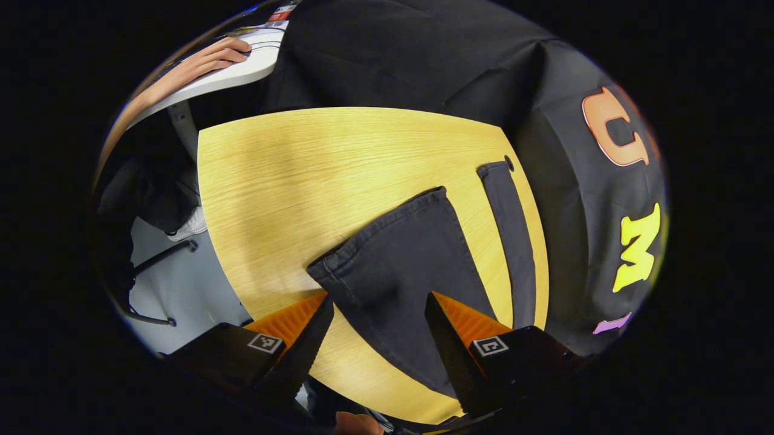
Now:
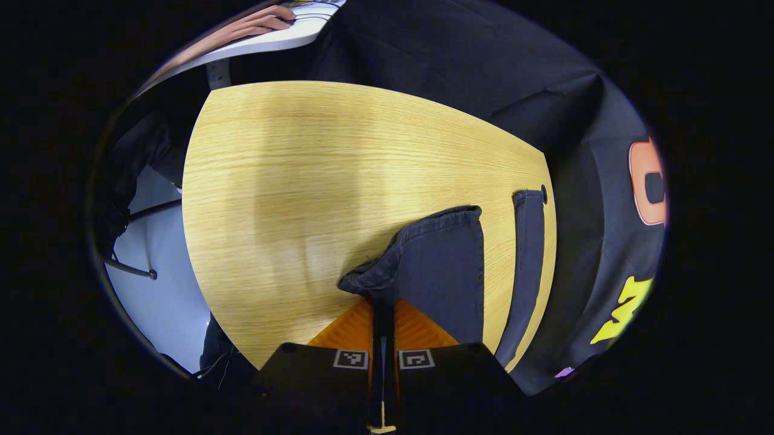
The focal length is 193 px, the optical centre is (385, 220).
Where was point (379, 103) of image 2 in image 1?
[345, 120]
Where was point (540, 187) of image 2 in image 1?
[503, 157]
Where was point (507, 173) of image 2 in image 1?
[468, 152]
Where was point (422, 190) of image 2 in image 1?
[397, 183]
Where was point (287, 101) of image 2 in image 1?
[273, 132]
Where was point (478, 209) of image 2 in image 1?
[442, 188]
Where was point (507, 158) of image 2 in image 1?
[465, 140]
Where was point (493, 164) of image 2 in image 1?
[452, 148]
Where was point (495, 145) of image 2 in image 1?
[450, 132]
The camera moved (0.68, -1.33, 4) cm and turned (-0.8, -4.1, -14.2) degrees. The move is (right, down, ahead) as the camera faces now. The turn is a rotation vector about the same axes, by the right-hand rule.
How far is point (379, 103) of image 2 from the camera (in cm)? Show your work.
Match in image 1: (345, 120)
Lens distortion: too large to triangulate
Estimated depth ≈ 15.1 cm
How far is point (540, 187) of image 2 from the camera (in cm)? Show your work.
Match in image 1: (503, 157)
Lens distortion: too large to triangulate
Estimated depth ≈ 36.2 cm
